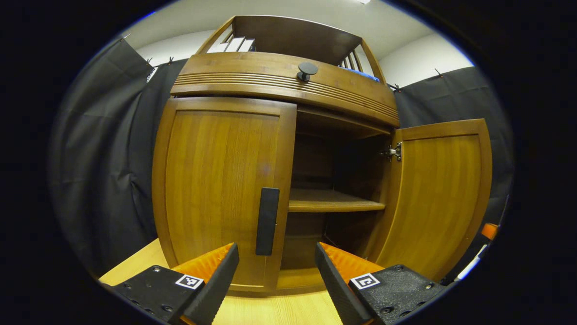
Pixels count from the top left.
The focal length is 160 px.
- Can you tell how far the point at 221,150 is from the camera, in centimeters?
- Approximately 25.6 centimeters.
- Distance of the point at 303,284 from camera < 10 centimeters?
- Nope.
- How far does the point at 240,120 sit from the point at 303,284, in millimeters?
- Approximately 498 millimeters.
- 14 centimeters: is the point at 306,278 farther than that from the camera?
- Yep.
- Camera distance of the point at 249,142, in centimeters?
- Approximately 26.8 centimeters.
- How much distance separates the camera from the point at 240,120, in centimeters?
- Approximately 26.4 centimeters.
